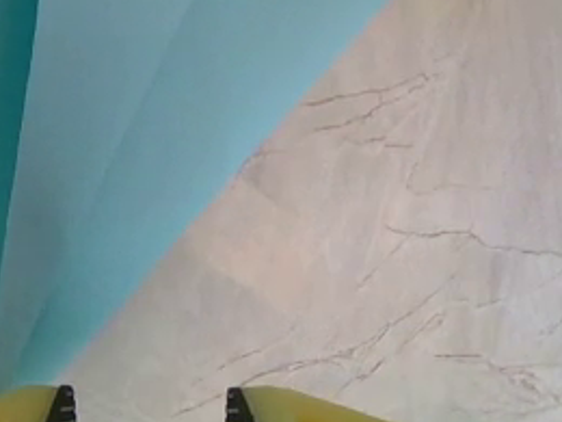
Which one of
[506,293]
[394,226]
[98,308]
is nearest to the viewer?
[98,308]

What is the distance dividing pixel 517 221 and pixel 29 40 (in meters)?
0.124

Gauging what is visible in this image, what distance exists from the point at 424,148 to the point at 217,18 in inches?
2.22

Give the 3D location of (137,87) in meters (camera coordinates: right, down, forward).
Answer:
(-0.018, -0.016, 0.106)

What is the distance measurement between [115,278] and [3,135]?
2.6cm

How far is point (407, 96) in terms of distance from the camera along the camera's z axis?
0.150 metres

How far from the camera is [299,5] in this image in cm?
12.5

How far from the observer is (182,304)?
0.394 feet

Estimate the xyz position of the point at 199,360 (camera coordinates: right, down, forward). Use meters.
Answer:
(-0.012, 0.021, 0.125)

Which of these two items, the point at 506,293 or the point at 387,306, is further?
the point at 506,293

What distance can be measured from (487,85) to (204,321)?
0.078m

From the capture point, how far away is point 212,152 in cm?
11.8

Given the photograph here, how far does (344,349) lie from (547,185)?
0.230ft

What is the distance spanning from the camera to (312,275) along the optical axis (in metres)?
0.140

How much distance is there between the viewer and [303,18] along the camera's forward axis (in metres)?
0.126

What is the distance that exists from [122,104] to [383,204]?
6.0 cm

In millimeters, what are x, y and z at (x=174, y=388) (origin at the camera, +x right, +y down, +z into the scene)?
(-15, 25, 122)

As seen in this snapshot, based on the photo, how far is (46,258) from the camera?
10.1 cm

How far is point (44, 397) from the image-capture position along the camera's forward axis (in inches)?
3.33

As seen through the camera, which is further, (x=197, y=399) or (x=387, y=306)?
(x=387, y=306)

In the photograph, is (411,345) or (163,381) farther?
(411,345)

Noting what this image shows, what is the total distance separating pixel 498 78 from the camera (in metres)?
0.171

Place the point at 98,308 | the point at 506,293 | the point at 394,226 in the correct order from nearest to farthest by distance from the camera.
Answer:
the point at 98,308
the point at 394,226
the point at 506,293
